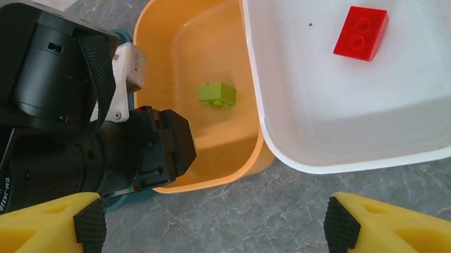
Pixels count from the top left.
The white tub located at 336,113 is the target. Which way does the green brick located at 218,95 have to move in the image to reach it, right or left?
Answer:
right
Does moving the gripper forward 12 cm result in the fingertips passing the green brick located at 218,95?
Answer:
nope
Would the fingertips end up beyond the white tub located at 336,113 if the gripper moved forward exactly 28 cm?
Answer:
yep
